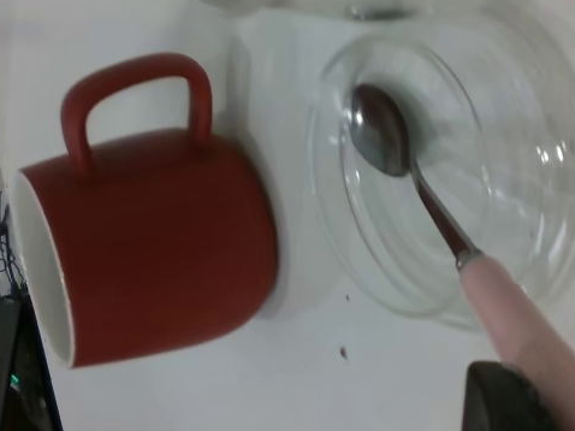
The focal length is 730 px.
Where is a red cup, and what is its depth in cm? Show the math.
Location: (146, 230)
Edges: (104, 70), (174, 348)
Span in pixels = √((174 - 104)² + (348 - 70)²) = 287 px
Actual span ≈ 11.1 cm
Distance from the camera = focal length · actual span / span in pixels = 730 · 11.1 / 287 = 28.2 cm
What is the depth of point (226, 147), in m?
0.302
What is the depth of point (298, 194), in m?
0.279
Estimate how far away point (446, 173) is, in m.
0.206
